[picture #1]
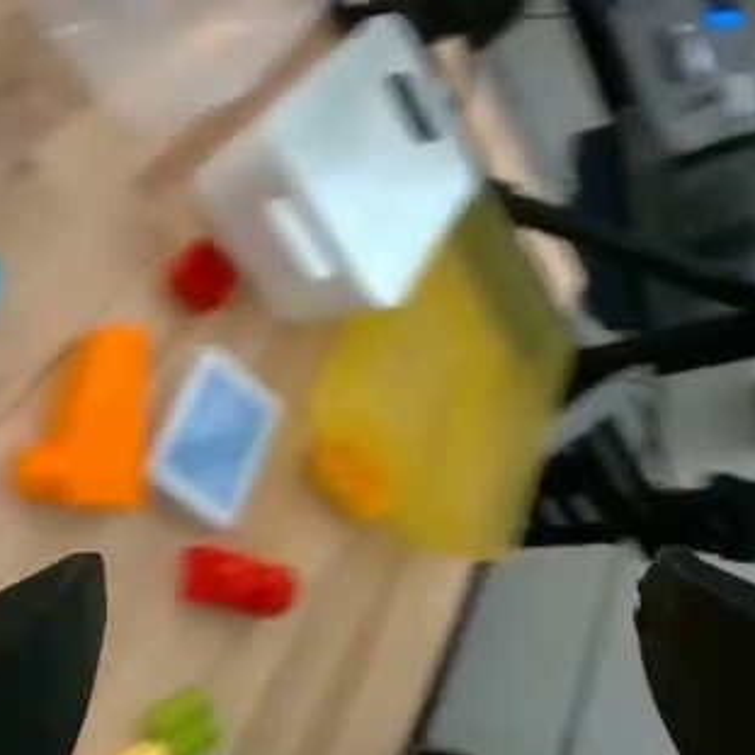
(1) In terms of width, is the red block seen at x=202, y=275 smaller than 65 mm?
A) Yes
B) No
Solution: A
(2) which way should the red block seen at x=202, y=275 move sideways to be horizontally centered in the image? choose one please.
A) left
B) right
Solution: B
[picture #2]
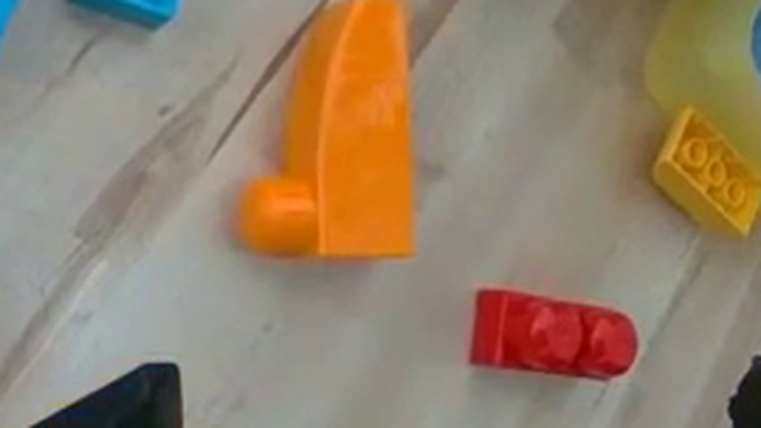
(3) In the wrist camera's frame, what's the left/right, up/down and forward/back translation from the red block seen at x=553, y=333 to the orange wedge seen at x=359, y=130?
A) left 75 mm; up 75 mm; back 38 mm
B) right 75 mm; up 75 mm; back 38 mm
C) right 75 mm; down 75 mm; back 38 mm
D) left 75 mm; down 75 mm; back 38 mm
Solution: A
